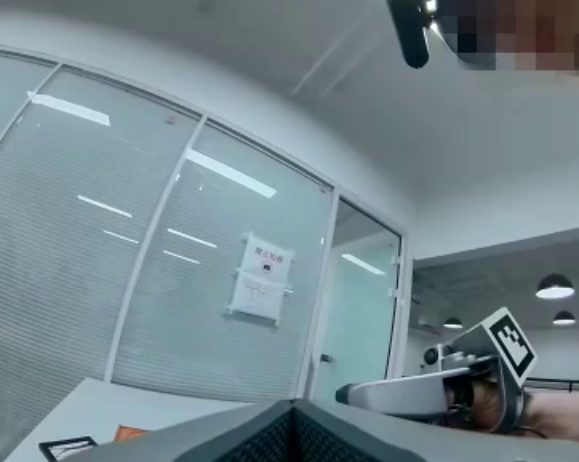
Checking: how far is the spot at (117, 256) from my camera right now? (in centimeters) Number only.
108.1
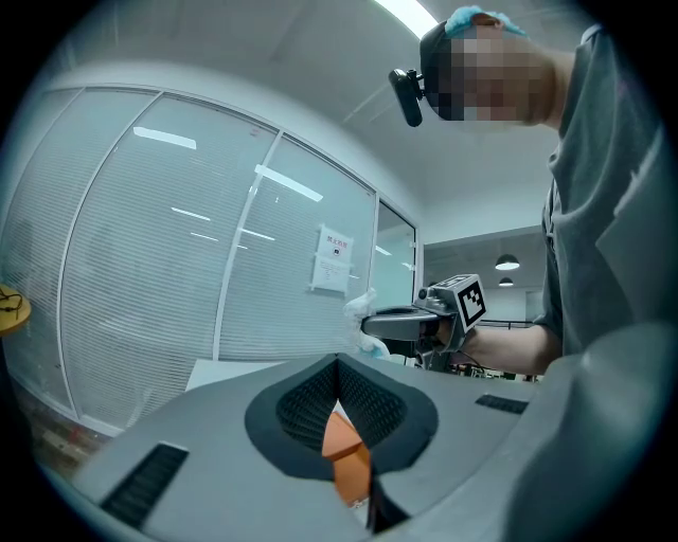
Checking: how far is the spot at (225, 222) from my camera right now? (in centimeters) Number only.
78.6
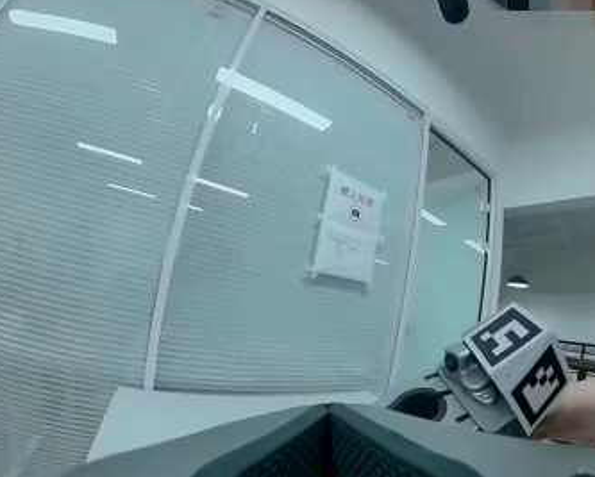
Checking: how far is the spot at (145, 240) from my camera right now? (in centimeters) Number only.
85.6
